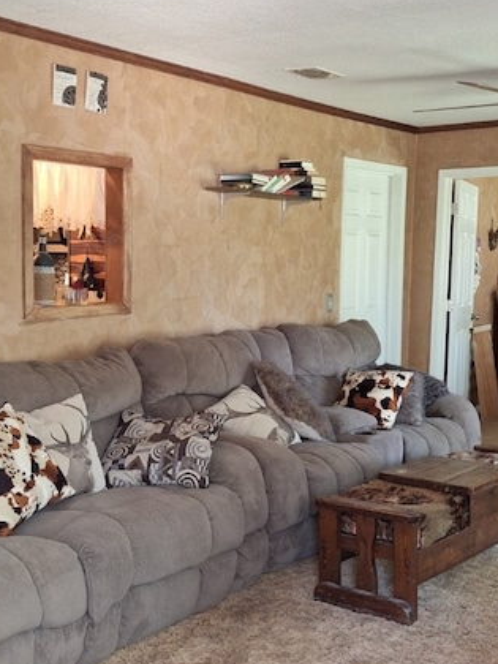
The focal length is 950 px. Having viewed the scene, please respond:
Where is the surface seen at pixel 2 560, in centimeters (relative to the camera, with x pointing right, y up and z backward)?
(-76, -70, -294)

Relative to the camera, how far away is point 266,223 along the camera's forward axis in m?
5.77

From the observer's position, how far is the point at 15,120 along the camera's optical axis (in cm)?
413

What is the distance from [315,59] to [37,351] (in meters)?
1.99

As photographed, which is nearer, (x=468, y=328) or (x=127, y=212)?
(x=127, y=212)

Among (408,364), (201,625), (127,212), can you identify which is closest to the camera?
(201,625)

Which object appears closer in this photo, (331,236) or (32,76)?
(32,76)

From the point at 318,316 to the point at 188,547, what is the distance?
300 cm

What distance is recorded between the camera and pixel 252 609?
374 centimetres

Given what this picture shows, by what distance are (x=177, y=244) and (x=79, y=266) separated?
1.77 feet

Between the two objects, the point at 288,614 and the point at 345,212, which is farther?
the point at 345,212

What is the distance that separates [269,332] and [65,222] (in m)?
1.31

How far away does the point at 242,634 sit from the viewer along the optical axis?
138 inches

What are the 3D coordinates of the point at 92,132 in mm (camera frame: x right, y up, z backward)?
(-746, 956, -4522)

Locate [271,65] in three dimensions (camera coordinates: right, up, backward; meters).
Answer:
(0.12, 1.39, -4.92)

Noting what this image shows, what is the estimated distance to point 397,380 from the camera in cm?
544

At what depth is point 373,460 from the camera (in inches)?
185

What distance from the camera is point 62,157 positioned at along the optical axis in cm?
439

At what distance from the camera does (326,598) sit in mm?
3809

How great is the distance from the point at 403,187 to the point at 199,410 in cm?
321

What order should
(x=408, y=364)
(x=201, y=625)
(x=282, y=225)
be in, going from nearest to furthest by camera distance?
(x=201, y=625) < (x=282, y=225) < (x=408, y=364)

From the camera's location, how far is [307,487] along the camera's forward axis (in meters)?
4.22

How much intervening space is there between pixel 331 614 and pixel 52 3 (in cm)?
264
